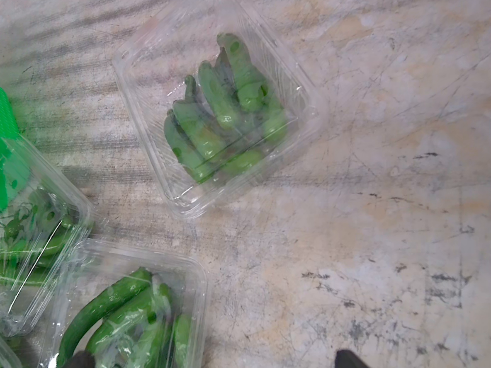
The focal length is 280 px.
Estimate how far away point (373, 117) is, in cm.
22.9
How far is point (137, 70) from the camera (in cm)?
34.7
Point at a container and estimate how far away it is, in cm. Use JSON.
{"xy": [262, 113], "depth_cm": 22.9}
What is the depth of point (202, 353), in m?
0.243
